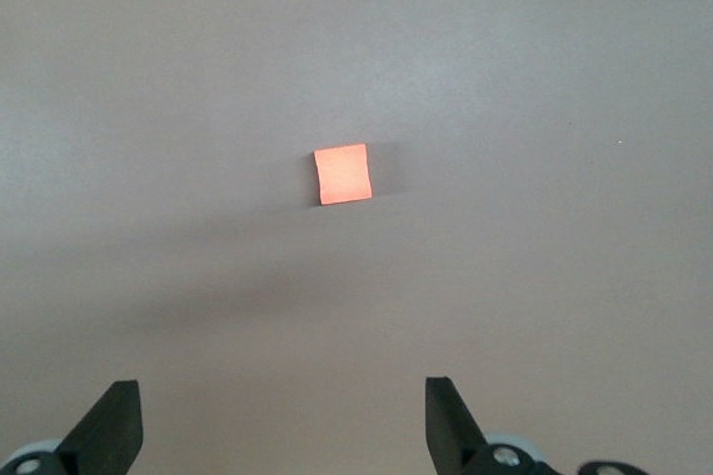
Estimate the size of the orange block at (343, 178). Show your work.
Real span ≈ 6.2 cm
Edge pixels: (339, 148), (347, 200)
Apparent span = sqrt((347 - 339)^2 + (200 - 148)^2) = 53 px
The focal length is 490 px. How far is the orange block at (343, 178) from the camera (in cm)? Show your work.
Distance from the camera = focal length * real span / apparent span = 490 * 6.2 / 53 = 57.3 cm
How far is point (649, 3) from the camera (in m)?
0.574
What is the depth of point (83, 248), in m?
0.652
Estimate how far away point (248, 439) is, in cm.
68.4
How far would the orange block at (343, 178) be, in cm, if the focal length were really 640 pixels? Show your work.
Distance from the camera = focal length * real span / apparent span = 640 * 6.2 / 53 = 74.9 cm
